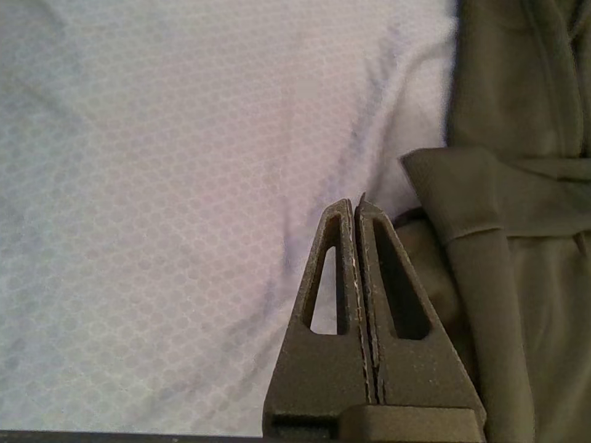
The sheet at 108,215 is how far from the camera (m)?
The sheet at 108,215 sits about 0.228 m away.
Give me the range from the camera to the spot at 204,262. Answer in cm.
I'd estimate 23.4 cm.
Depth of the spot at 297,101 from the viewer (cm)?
Approximately 27.8 cm.
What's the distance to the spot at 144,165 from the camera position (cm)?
24.0 cm from the camera.
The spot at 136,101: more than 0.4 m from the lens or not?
no
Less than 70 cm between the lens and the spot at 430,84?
yes
